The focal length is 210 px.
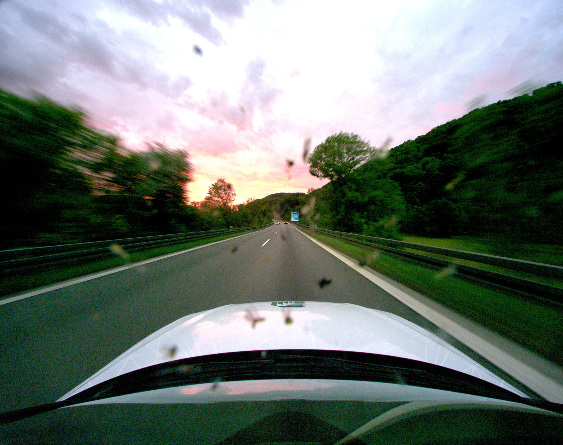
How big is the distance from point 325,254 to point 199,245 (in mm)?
9083

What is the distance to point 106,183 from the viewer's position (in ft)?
48.8

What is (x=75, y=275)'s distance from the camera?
20.5 feet

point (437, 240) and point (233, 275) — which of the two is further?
point (437, 240)

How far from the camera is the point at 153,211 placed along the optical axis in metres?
16.8

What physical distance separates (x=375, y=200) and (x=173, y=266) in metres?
33.9

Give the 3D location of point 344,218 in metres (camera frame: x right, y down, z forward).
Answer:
(8.88, -0.44, 31.62)

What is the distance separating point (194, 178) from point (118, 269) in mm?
13781

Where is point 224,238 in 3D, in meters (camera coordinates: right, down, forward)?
(-5.97, 1.71, 20.73)

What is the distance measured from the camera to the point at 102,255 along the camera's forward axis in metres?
7.41

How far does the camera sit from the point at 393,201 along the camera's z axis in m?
30.8

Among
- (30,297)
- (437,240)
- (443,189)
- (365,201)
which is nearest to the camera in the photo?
(30,297)

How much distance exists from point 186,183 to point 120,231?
651cm

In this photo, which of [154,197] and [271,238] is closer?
[154,197]

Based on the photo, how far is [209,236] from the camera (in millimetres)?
18326

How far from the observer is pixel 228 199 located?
4718 centimetres

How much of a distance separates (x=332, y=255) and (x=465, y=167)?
8.98 meters

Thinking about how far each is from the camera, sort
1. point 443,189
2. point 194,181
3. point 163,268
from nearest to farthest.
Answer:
point 163,268, point 443,189, point 194,181

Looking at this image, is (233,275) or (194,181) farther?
(194,181)

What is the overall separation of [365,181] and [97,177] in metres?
30.7

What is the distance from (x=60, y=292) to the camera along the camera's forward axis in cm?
476

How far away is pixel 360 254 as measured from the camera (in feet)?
28.4

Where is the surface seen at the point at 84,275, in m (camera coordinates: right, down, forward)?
(-6.11, 1.62, 6.41)
